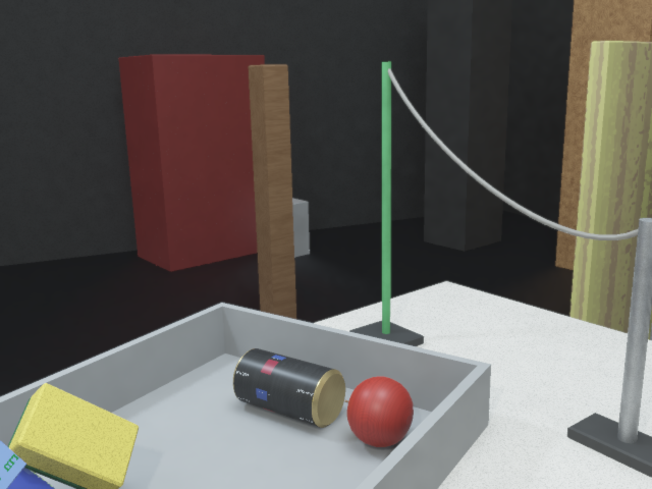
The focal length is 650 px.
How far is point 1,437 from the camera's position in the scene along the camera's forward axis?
26.01 inches

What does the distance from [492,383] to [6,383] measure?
6.287 ft

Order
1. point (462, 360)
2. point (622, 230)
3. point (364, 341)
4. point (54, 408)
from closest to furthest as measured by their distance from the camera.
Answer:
point (54, 408), point (462, 360), point (364, 341), point (622, 230)

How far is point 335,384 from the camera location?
2.396 ft

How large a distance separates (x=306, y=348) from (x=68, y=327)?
2.139 m

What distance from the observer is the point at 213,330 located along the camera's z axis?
0.909 m

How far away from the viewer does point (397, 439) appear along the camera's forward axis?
0.671 m

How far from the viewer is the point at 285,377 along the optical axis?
729 mm

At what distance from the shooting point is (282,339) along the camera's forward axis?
0.868 metres

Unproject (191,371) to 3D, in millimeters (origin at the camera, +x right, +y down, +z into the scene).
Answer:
(-183, 172, 881)

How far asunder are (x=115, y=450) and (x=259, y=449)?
0.169 metres

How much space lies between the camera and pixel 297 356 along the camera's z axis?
859 mm

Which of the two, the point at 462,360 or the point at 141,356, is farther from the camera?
the point at 141,356

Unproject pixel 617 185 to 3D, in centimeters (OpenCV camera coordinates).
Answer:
(78.6, -15.8, 174.6)

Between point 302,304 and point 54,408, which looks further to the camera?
point 302,304

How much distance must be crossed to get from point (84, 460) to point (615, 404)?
595mm

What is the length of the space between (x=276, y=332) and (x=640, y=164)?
4.490ft

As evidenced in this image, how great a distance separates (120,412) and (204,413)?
10.2 cm

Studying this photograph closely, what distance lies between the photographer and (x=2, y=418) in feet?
2.162

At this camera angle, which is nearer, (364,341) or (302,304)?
(364,341)

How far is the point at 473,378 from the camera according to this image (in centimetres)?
68.4

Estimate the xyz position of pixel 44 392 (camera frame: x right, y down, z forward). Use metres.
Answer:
(-0.243, 0.128, 0.560)

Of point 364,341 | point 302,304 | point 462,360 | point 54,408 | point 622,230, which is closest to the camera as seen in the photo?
point 54,408
